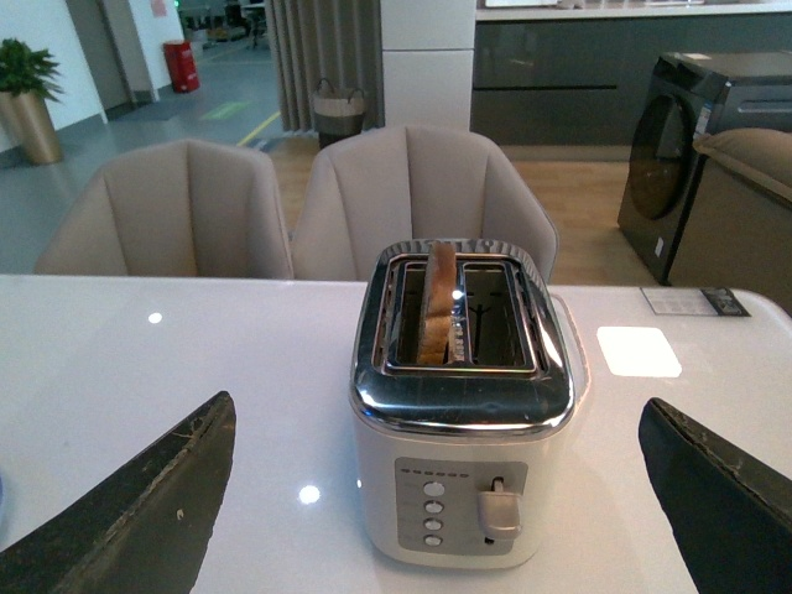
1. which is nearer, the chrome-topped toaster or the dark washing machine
The chrome-topped toaster
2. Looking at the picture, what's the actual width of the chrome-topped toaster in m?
0.14 m
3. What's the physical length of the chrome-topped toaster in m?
0.29 m
